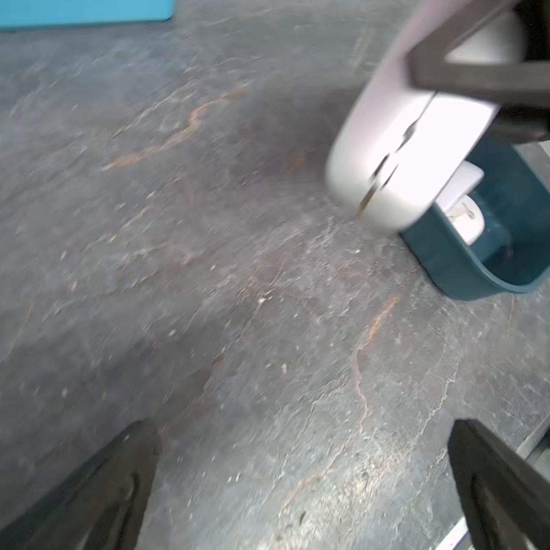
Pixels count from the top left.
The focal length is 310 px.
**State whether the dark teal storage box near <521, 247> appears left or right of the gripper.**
right

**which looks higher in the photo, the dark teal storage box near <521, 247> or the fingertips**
the dark teal storage box near <521, 247>

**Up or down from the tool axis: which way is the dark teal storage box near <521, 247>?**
down

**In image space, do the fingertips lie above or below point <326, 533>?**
above

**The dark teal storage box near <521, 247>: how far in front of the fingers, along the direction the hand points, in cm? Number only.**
25.9

